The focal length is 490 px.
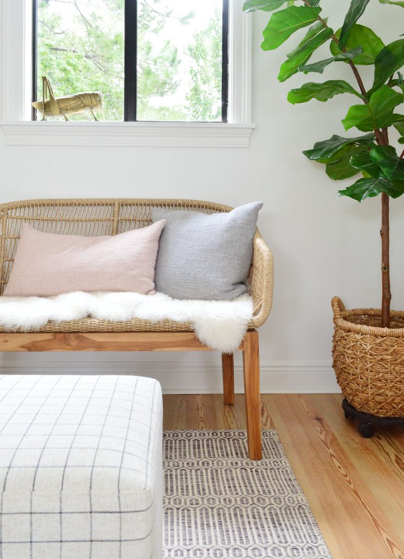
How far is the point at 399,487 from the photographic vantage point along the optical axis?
145 cm

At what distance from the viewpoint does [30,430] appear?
801 millimetres

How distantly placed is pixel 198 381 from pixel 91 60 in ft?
5.18

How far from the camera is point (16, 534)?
2.26 ft

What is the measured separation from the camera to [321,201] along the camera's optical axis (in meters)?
2.23

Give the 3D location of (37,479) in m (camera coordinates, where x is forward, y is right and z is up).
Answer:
(0.70, -0.24, -0.29)

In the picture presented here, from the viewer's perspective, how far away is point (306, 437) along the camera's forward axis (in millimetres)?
1774

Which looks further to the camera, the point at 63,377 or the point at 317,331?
the point at 317,331

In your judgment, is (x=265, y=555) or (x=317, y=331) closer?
(x=265, y=555)

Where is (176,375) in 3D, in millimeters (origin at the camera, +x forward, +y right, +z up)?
(2246, -117, -440)

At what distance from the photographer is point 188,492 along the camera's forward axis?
140 centimetres

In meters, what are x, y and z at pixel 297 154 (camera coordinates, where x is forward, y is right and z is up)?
(2.21, 0.43, 0.57)

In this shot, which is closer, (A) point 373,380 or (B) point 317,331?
(A) point 373,380

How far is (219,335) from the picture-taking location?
153cm

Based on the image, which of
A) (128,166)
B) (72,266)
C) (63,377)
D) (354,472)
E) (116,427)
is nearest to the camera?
(116,427)

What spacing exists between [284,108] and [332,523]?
167cm

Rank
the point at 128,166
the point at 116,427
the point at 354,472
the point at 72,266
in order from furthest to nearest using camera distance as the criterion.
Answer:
the point at 128,166 > the point at 72,266 > the point at 354,472 > the point at 116,427

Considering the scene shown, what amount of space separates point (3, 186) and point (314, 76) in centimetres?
147

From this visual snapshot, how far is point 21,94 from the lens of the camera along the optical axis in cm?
217

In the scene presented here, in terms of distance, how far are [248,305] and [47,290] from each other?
75 cm

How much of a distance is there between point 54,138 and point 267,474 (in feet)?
5.35

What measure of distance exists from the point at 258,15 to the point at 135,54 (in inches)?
23.0

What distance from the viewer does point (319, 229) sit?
2.24 meters
